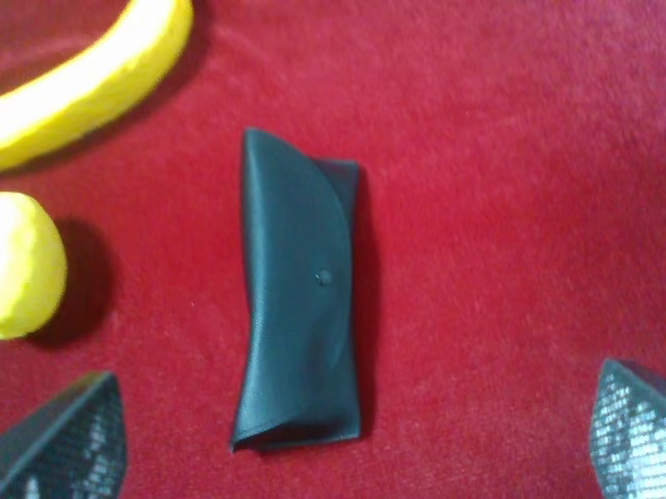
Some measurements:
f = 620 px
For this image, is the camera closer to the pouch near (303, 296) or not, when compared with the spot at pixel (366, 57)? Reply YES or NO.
YES
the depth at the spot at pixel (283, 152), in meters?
0.357
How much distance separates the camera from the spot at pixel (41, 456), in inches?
3.5
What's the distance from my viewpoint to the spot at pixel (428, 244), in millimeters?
371
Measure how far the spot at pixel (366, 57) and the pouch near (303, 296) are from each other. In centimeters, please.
17.5
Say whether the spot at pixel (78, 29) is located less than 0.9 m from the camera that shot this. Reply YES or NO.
YES
